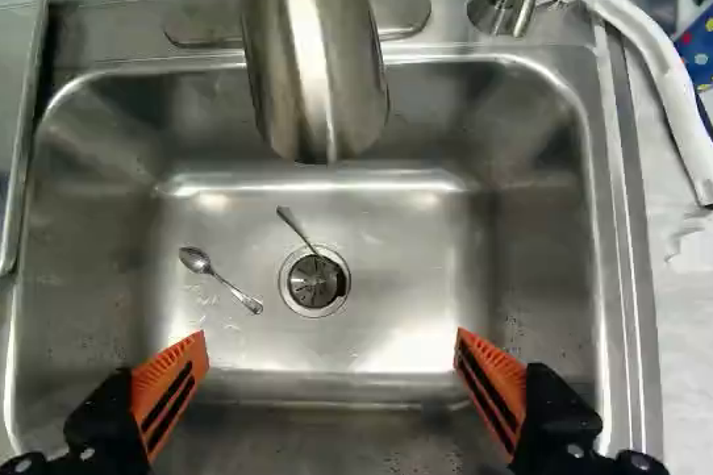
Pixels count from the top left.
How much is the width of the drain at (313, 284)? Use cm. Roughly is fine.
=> Approx. 11 centimeters.
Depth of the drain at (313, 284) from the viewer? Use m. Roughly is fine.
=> Approx. 0.51 meters.
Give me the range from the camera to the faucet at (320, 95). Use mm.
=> Approx. 105 millimeters.
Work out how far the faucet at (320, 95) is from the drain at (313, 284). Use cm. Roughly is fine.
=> Approx. 41 centimeters.
